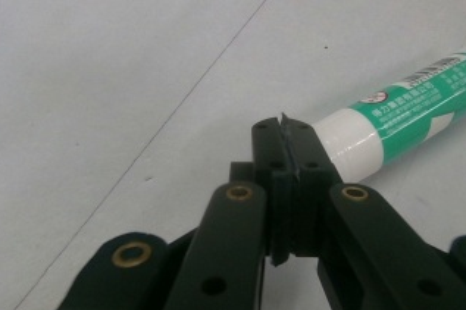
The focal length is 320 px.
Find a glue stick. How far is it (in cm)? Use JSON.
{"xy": [371, 131], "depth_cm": 10.0}
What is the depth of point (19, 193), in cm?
11.0
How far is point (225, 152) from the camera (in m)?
0.123
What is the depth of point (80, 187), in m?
0.113
